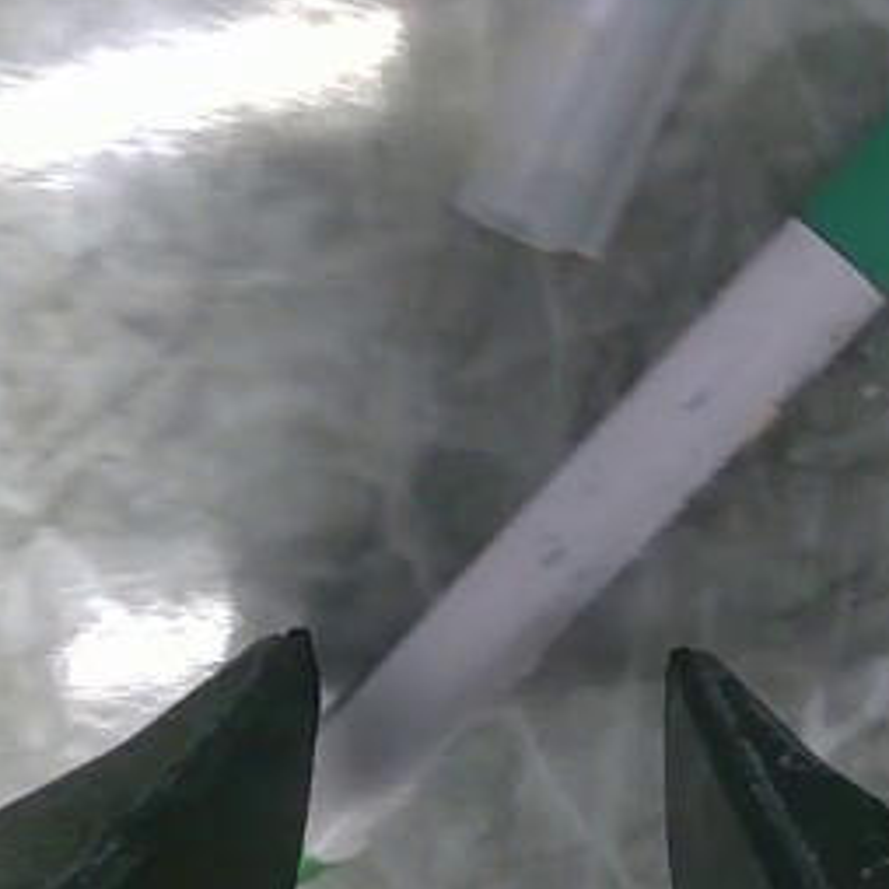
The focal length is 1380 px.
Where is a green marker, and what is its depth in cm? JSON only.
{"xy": [824, 274], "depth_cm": 13.3}
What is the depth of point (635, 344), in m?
0.15
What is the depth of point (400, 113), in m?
0.14
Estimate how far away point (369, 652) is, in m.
0.16
